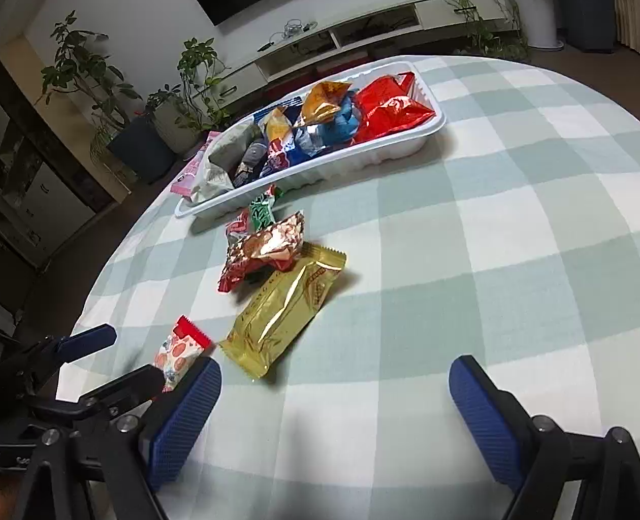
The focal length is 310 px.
- Need the farther of the surface at (103, 329) and the surface at (581, 257) from the camera.
- the surface at (103, 329)
- please estimate depth for the surface at (508, 247)
[cm]
- 14.9 cm
- Need depth of the surface at (518, 367) from the camera. [cm]
- 11.2 cm
- What distance is the surface at (346, 229) from the camera at? [cm]
- 21.4 cm
- How far is the surface at (238, 344) from where the picture was taken? [cm]
- 17.8 cm
- At what distance from the camera does the surface at (286, 393) appear? [cm]
- 15.9 cm
- In the actual world, the surface at (103, 329) is how far from the surface at (238, 344)? [cm]
- 14.0 cm
